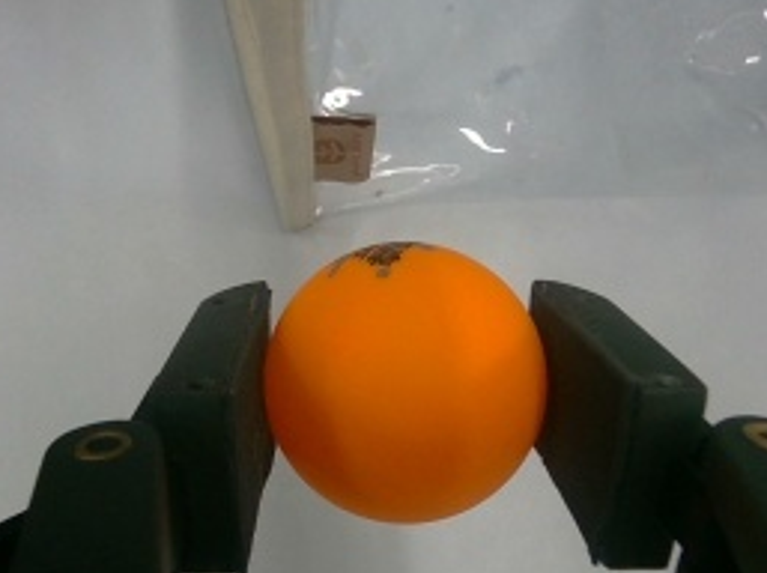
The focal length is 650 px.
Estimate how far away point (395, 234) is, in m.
0.228
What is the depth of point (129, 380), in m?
0.225
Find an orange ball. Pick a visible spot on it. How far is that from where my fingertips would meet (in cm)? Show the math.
Where the fingertips would meet: at (405, 386), depth ≈ 11.2 cm
Orange ball: at (404, 386), depth ≈ 8.7 cm
Ahead = object depth - fingertip depth = 8.7 - 11.2 = -2.5 cm
Right of the fingertips ≈ -0.2 cm
Down from the fingertips ≈ -0.2 cm
Distance = √(ahead² + right² + down²) = √((-2.5)² + (-0.2)² + (-0.2)²) = 2.5 cm
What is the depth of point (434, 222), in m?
0.228
